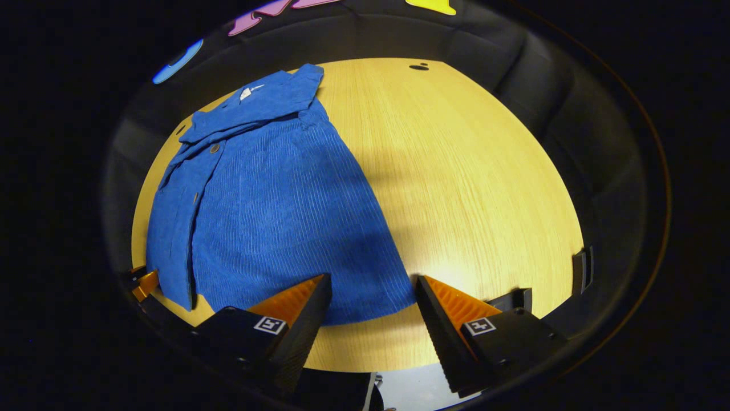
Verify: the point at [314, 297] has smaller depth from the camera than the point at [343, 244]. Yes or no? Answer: Yes.
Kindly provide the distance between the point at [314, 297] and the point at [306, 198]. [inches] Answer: Roughly 4.1 in.
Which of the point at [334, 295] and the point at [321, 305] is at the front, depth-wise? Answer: The point at [321, 305].
